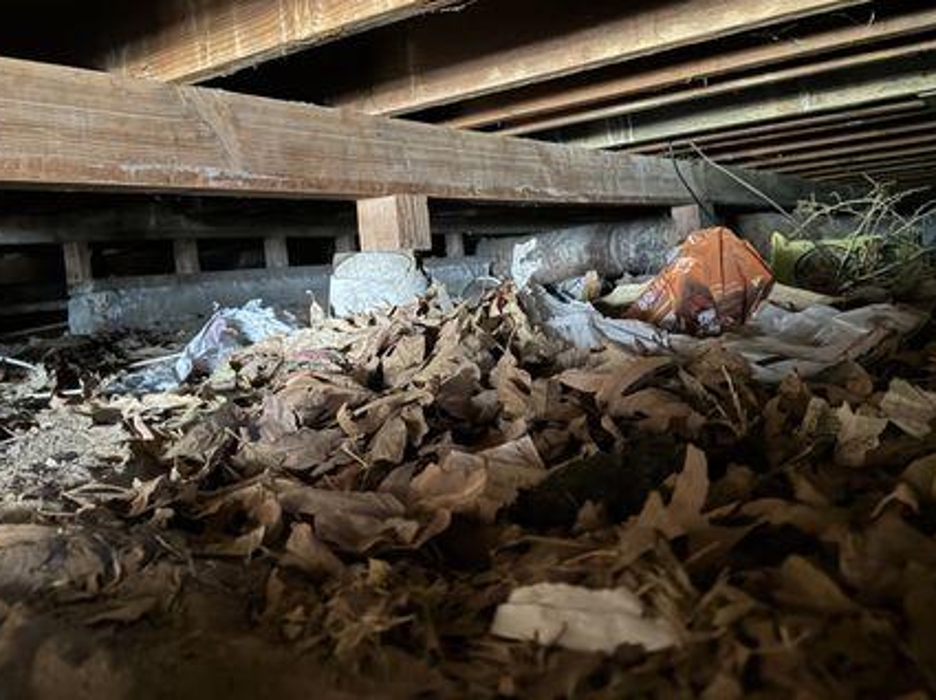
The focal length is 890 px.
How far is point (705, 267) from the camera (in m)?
1.603
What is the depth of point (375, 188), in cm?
153.5
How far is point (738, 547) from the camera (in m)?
0.814
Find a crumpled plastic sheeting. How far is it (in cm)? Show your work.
Position in the image: (752, 340)
Edge pixels: (531, 318), (910, 331)
Size in the image = √((910 − 531)² + (331 − 318)²) = 379 px
Actual size ≈ 58.2 cm
Depth = focal length × actual size / size in the image = 890 × 58.2 / 379 = 136.7 cm
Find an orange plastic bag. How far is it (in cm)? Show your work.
Position in the image: (705, 285)
Edge pixels: (624, 315), (765, 263)
Size in the image = √((765 − 624)² + (315 − 263)²) = 150 px
Actual size ≈ 26.8 cm
Depth = focal length × actual size / size in the image = 890 × 26.8 / 150 = 159.0 cm
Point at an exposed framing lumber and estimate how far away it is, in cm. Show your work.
Position in the image: (395, 223)
Edge pixels: (360, 221), (430, 227)
Size in the image = √((430 − 360)² + (227 − 221)²) = 70 px
Actual size ≈ 12.6 cm
Depth = focal length × actual size / size in the image = 890 × 12.6 / 70 = 160.2 cm
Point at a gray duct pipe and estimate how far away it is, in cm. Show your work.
Position in the image: (584, 252)
Edge pixels: (476, 256), (679, 241)
Size in the image = √((679 − 476)² + (256 − 241)²) = 204 px
Actual size ≈ 65.8 cm
Depth = focal length × actual size / size in the image = 890 × 65.8 / 204 = 287.1 cm
